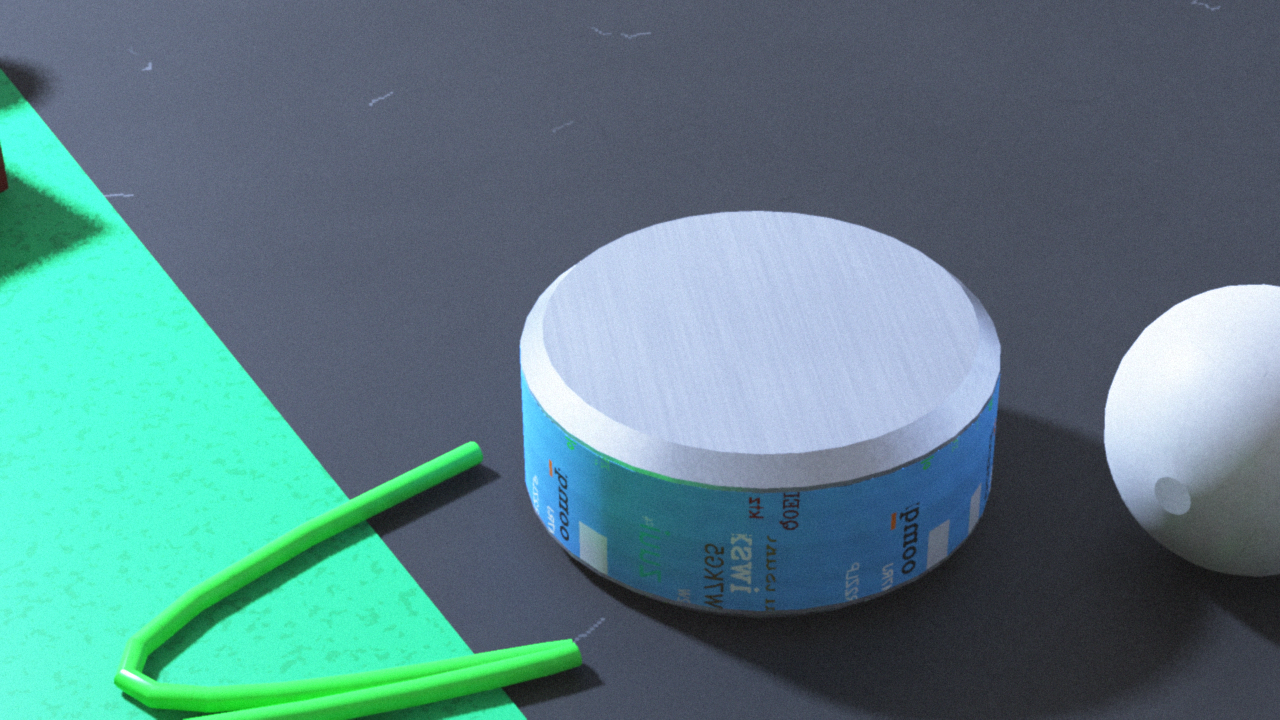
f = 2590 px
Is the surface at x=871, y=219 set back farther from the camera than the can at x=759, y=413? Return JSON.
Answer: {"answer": true}
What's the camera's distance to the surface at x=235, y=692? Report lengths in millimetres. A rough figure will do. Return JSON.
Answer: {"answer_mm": 424}
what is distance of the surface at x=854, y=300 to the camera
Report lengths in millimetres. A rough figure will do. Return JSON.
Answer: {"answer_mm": 464}
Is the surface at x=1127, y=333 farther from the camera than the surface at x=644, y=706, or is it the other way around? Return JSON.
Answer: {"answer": "surface at x=1127, y=333"}
